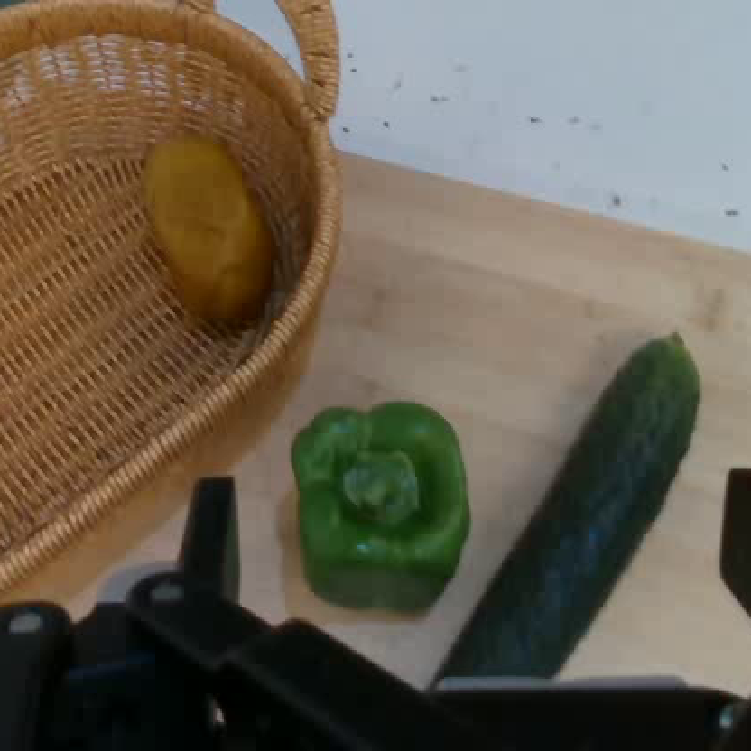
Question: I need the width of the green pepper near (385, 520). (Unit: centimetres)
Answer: 6.4

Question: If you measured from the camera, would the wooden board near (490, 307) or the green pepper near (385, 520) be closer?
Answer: green pepper

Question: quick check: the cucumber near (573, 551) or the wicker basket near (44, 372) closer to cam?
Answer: cucumber

